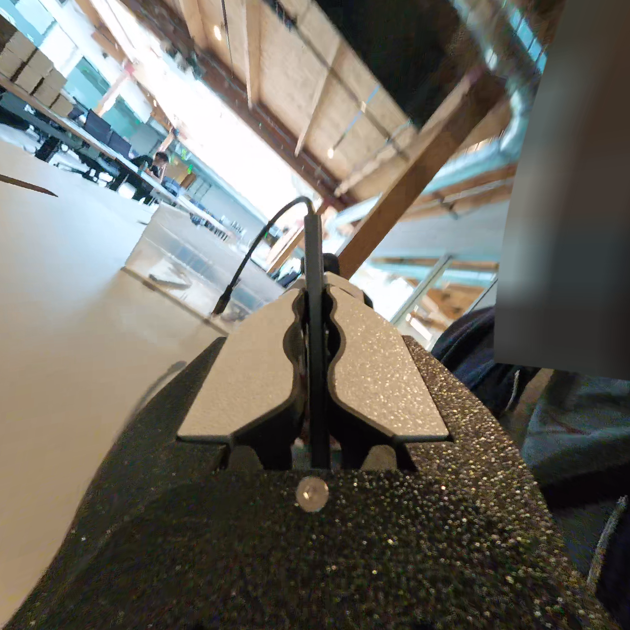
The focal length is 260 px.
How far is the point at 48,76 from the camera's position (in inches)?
72.72

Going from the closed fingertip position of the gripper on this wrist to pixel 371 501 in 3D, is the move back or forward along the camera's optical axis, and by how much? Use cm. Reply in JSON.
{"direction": "back", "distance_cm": 9.5}

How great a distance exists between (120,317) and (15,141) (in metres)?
5.179

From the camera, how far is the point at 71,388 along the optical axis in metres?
0.157

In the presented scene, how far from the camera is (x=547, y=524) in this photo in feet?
0.159

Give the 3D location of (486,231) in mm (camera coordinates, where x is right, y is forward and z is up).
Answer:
(1913, 2944, 934)

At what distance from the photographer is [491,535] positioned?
0.044 metres

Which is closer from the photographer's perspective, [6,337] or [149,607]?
[149,607]

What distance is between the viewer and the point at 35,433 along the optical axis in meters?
0.125

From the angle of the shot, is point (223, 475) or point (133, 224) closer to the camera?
point (223, 475)

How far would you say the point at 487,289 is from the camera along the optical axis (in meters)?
2.402

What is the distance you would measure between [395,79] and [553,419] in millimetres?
2409

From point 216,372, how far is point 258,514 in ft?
0.138

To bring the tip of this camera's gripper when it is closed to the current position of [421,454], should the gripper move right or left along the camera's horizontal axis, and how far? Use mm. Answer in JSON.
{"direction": "right", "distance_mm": 24}

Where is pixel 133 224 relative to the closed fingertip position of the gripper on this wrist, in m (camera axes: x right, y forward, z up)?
(-0.433, 0.490, 0.206)

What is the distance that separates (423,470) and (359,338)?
4.4 cm

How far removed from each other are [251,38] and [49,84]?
3.193 meters

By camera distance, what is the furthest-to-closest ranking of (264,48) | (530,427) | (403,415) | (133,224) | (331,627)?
1. (264,48)
2. (133,224)
3. (530,427)
4. (403,415)
5. (331,627)

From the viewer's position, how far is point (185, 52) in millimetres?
4716

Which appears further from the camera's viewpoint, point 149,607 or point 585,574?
point 585,574

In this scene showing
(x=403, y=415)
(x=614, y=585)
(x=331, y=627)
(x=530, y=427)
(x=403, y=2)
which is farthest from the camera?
(x=403, y=2)

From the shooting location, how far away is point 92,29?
4923 mm

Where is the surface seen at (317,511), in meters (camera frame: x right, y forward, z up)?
(0.000, 0.047, -0.035)

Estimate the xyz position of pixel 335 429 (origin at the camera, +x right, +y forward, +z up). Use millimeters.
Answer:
(6, 75, -33)

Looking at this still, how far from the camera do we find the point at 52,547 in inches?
3.85

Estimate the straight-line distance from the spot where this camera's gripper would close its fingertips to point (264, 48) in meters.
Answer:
5.738

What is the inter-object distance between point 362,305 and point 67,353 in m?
0.198
